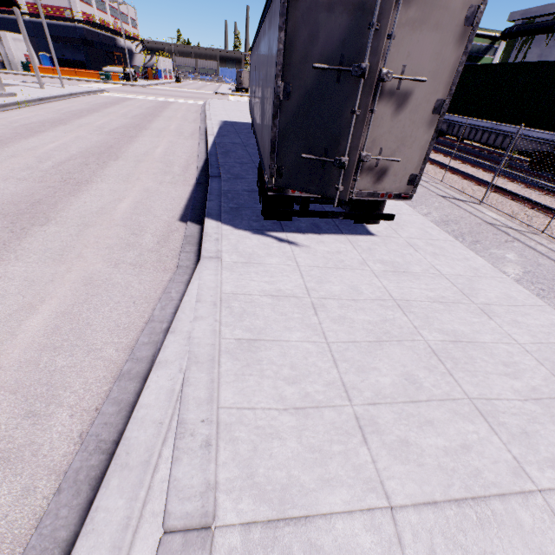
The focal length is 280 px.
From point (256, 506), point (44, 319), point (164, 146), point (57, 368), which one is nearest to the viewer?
point (256, 506)

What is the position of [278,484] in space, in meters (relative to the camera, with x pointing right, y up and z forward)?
(0.01, -1.54, 2.07)

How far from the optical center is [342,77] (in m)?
3.62

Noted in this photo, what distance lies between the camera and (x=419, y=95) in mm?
4191

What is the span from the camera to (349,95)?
3.69 m

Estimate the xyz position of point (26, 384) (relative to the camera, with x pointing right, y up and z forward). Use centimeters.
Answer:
(-254, -108, 280)

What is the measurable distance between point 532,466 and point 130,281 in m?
5.07

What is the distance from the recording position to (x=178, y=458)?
6.99ft

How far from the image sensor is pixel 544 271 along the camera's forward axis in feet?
18.1

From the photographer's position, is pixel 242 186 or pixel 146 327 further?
pixel 242 186

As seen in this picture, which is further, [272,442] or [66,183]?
[66,183]

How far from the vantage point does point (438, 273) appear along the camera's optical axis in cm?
478

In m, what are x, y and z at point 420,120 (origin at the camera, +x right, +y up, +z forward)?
(2.26, 2.48, 4.39)

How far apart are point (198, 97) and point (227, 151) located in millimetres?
32855

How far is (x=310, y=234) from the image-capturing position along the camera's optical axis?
5.59 m

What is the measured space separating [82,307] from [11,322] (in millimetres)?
747

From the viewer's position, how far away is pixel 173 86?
5538 cm

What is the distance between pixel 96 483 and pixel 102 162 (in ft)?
32.7

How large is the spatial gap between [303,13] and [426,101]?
2.19 meters

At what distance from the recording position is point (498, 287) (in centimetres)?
459

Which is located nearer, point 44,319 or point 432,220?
point 44,319

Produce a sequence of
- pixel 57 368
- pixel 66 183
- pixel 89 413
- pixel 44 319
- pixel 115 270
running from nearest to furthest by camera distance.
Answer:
pixel 89 413 → pixel 57 368 → pixel 44 319 → pixel 115 270 → pixel 66 183

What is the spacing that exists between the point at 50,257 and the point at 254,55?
10482mm
